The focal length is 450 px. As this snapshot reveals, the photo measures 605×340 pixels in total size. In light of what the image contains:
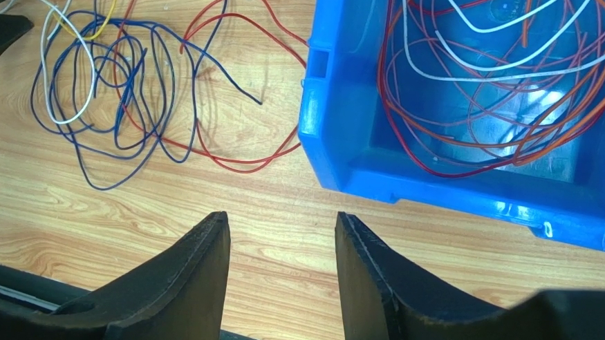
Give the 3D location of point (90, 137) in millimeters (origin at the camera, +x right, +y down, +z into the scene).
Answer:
(-182, -28, 374)

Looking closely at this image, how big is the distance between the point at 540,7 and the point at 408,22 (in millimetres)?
69

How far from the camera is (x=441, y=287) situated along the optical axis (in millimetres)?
84

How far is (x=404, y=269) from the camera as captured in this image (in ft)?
0.311

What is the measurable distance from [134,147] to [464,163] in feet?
0.828

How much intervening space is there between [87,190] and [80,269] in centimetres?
7.9

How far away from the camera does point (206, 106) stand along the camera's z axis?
1.091 ft

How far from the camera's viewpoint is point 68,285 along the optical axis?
417mm

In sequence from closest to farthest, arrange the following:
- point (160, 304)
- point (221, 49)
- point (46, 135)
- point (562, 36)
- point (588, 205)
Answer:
1. point (160, 304)
2. point (588, 205)
3. point (562, 36)
4. point (221, 49)
5. point (46, 135)

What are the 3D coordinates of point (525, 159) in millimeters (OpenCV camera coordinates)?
(125, -6, 256)

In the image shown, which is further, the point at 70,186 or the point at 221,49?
the point at 70,186

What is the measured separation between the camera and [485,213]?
0.228 m

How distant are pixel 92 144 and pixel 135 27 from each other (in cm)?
10.8

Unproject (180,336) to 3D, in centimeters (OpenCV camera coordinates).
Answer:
(-2.2, 3.0, 7.9)

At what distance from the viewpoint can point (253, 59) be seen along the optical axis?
12.38 inches

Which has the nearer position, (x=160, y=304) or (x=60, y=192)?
(x=160, y=304)

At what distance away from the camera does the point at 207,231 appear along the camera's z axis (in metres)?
0.121

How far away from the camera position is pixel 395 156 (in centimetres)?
27.7

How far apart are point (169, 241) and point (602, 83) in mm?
313

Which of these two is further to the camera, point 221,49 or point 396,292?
point 221,49

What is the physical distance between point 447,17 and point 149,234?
279mm

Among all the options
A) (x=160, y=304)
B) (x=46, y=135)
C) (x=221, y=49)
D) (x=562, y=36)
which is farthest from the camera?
(x=46, y=135)

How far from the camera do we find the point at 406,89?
278 millimetres
